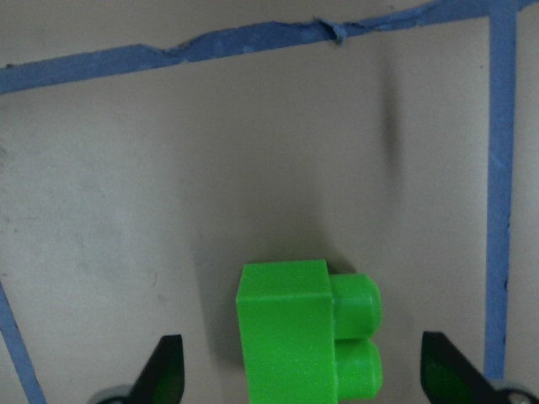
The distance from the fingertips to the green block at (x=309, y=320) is 1.4 cm.
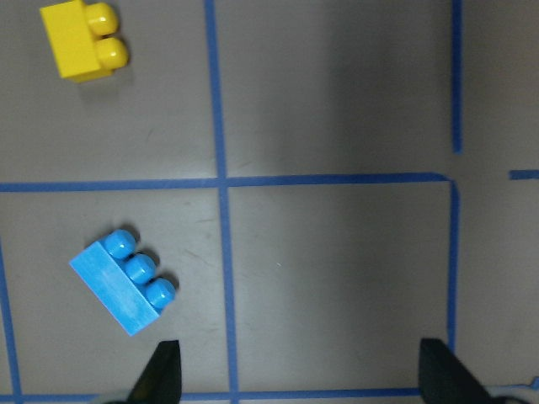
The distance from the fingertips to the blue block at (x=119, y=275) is 26.2 cm.
